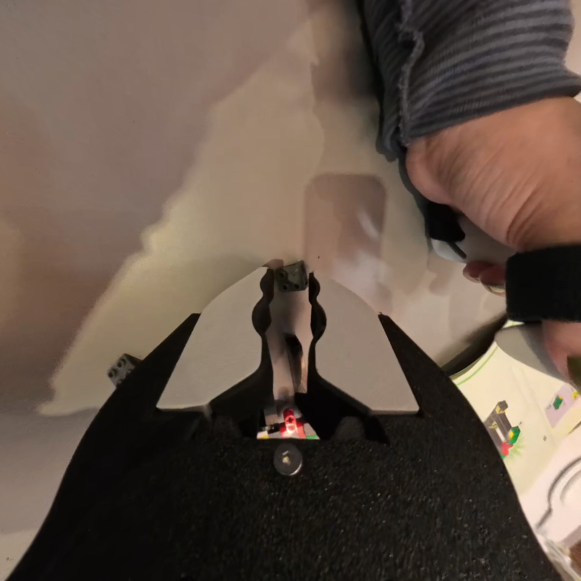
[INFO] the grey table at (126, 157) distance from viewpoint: 0.12 m
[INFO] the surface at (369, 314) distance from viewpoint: 0.09 m
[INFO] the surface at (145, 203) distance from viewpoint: 0.13 m
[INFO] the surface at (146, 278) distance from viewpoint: 0.14 m
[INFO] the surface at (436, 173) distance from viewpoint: 0.11 m
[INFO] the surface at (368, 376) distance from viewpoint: 0.07 m
